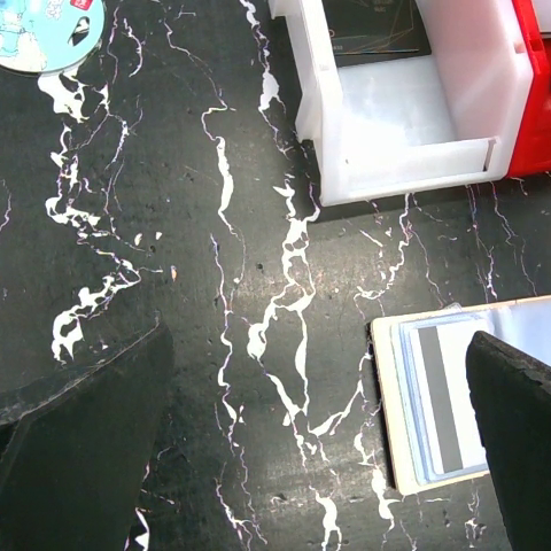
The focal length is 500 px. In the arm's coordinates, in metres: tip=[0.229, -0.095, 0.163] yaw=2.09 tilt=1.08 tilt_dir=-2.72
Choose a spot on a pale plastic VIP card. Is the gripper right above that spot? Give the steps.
Pale plastic VIP card: at (33, 35)
Going straight down, the gripper lands at: (270, 359)
Offset right in the picture ≈ -0.151 m
Offset up in the picture ≈ 0.193 m
Picture right, in the arm's axes = (cos(yaw), sin(yaw)) = (cos(2.09), sin(2.09)) = (-0.496, 0.868)
Picture up, in the arm's axes = (-sin(yaw), cos(yaw)) = (-0.868, -0.496)
Move = offset right × picture right + offset up × picture up = -0.151 × (-0.496, 0.868) + 0.193 × (-0.868, -0.496) = (-0.093, -0.227) m
Goal = tip + move = (0.229, -0.095) + (-0.093, -0.227) = (0.136, -0.322) m
Distance to move = √((-0.093)² + (-0.227)²) = 0.245 m
Lined up (within 0.02 m)? 0.245 ≥ 0.02, so no
